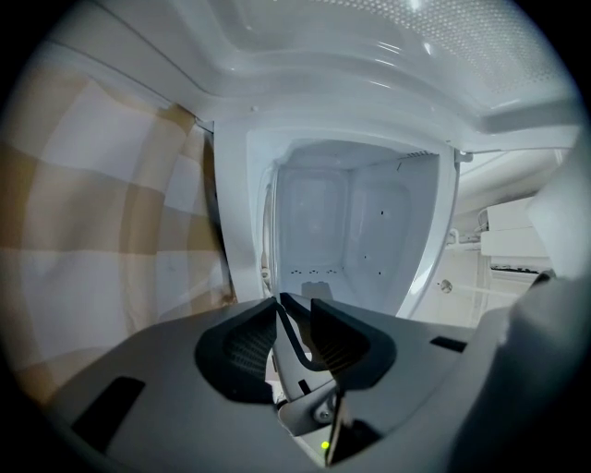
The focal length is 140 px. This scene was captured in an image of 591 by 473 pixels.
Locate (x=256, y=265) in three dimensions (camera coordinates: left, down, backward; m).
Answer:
(0.037, 0.029, -0.127)

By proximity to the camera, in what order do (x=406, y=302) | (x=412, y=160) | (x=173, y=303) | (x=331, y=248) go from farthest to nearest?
(x=331, y=248)
(x=406, y=302)
(x=412, y=160)
(x=173, y=303)

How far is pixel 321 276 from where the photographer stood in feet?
1.204

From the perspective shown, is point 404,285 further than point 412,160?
Yes

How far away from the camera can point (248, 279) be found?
132 millimetres

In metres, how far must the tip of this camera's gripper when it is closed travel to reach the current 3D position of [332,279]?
0.269

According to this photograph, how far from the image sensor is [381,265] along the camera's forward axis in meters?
0.220

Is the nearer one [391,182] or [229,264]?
[229,264]

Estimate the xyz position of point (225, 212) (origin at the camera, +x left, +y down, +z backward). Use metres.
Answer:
(0.058, -0.019, -0.108)

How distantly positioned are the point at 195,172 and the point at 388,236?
261 mm

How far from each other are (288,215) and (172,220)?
310mm

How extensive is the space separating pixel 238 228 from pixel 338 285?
298 millimetres

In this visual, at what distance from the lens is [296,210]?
1.215 feet

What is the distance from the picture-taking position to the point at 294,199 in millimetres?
361

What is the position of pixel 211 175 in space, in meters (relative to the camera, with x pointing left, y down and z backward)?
(0.077, -0.054, -0.111)

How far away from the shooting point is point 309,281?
348mm

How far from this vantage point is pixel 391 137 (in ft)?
0.282

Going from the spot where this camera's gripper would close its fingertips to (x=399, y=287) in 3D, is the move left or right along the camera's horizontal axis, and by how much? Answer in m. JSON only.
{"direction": "right", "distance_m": 0.129}

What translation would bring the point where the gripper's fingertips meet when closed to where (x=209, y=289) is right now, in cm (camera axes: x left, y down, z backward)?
(8.9, -0.2, -0.3)

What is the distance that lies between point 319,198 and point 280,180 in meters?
0.110

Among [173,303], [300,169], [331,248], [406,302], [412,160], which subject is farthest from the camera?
[331,248]

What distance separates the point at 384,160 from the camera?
170 mm

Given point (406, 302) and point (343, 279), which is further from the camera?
point (343, 279)

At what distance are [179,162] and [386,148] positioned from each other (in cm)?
19.3

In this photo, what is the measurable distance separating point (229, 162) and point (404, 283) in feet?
0.746

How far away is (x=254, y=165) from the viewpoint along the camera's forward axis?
0.109 m

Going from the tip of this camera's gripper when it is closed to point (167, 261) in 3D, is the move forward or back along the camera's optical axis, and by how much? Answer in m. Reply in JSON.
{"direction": "back", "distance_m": 0.041}
